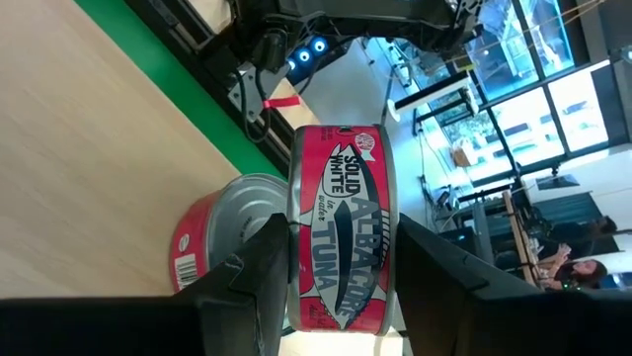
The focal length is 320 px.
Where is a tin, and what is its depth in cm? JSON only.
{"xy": [343, 214], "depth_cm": 9.8}
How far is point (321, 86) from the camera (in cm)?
252.7
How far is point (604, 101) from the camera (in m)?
3.541
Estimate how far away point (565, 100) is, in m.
3.693
